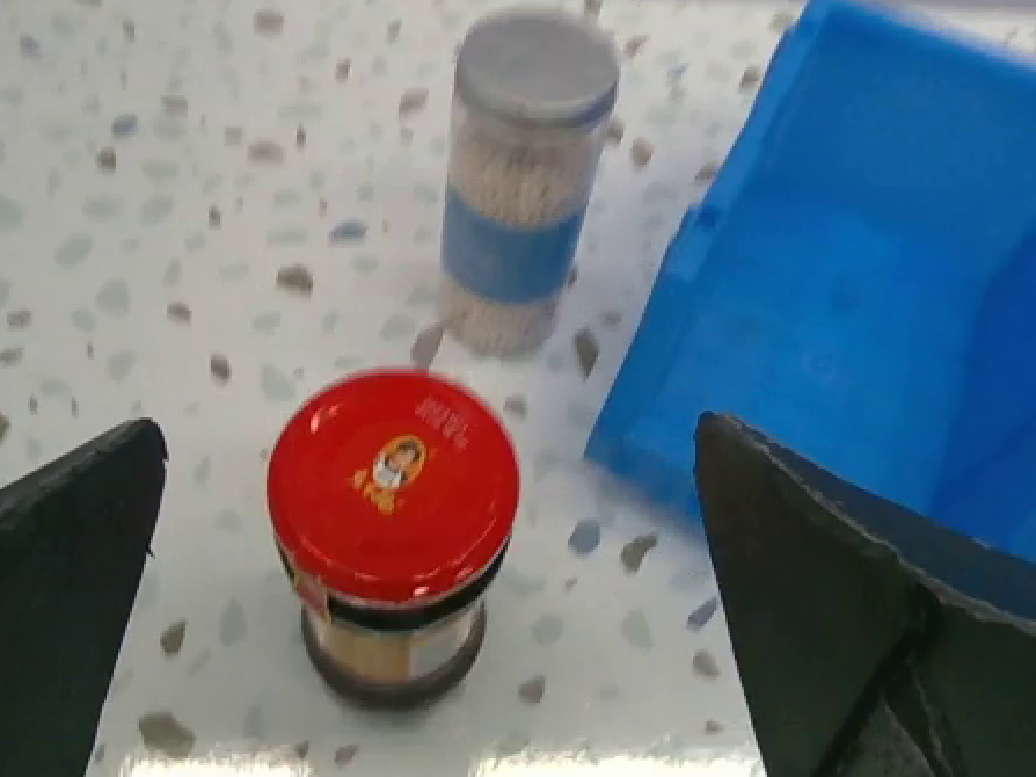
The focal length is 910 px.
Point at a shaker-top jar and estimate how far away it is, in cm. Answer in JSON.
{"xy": [536, 68], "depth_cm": 31.4}
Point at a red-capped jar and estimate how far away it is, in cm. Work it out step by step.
Position in the image: (390, 495)
Opposite edges: (269, 506), (498, 563)
Apparent size = √((498 − 269)² + (563 − 506)²) = 236 px
Real size ≈ 5.9 cm
Depth = focal length × real size ÷ apparent size = 910 × 5.9 ÷ 236 = 22.8 cm
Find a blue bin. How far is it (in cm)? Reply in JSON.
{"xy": [932, 277], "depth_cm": 46.1}
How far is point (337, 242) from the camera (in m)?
0.45
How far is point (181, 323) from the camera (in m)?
0.41
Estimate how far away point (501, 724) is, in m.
0.32
